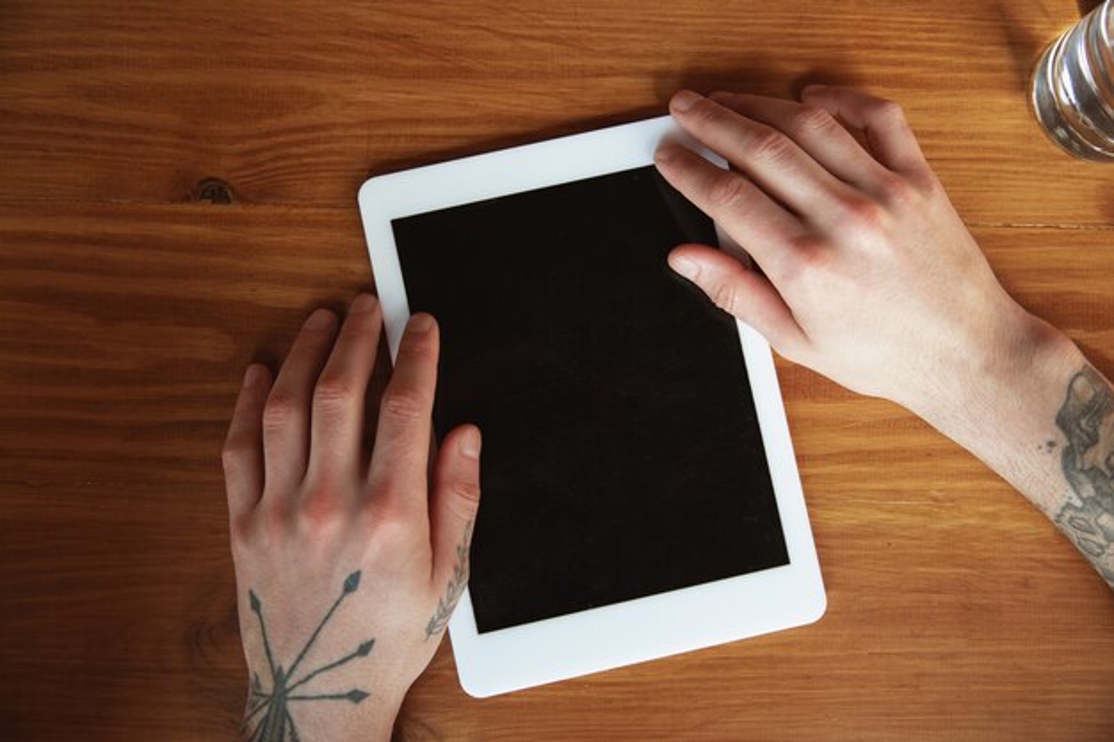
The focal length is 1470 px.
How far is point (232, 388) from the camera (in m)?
0.676
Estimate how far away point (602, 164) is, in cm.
67.0
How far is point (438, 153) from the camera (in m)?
0.677
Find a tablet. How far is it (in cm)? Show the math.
Position in the image: (595, 411)
Edge pixels: (504, 150), (680, 652)
Size in pixels = sqrt((680 - 504)^2 + (652 - 150)^2) = 532 px
True size ≈ 24.2 cm
Depth = focal length * true size / size in pixels = 1470 * 24.2 / 532 = 66.9 cm
